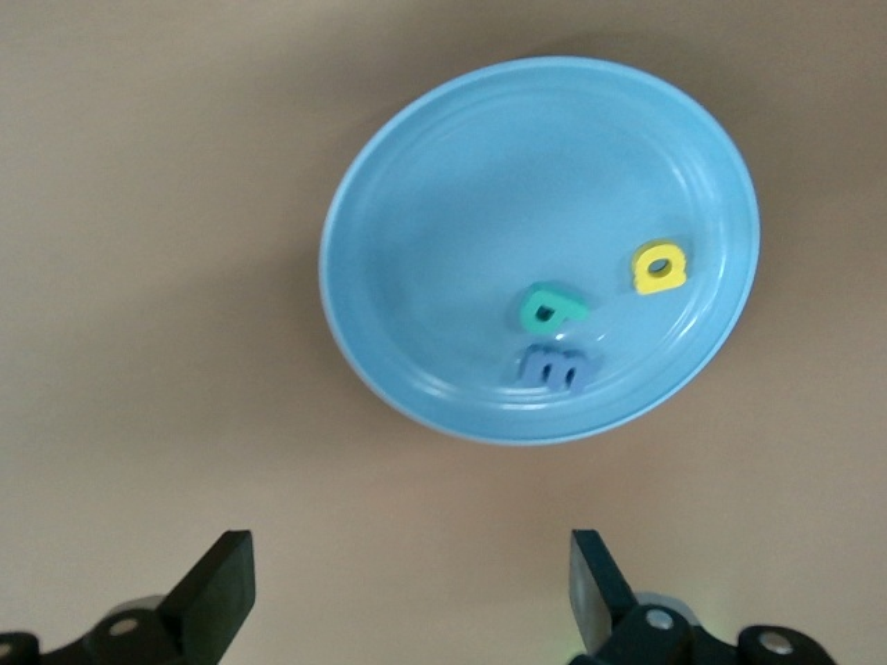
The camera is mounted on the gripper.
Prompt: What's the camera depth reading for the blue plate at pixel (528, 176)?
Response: approx. 9.5 inches

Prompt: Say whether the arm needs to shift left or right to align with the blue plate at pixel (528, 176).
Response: right

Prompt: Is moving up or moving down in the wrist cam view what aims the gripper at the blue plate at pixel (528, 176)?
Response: up

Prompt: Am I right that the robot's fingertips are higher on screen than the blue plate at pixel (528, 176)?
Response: no

